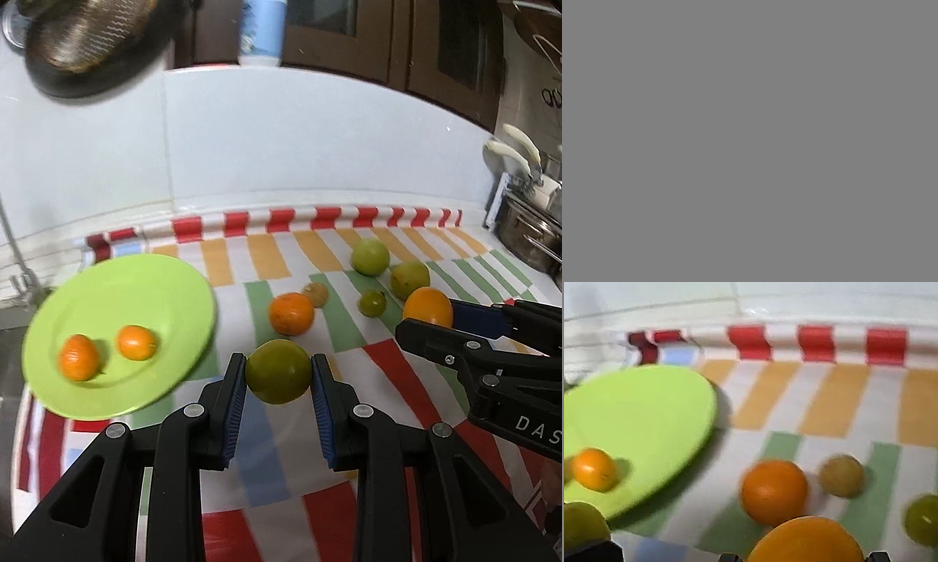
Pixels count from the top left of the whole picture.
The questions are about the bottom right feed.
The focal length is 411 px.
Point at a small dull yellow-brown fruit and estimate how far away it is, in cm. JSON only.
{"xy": [842, 476], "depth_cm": 24.6}
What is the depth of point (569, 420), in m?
0.363
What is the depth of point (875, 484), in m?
0.261
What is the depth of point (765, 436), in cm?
31.2
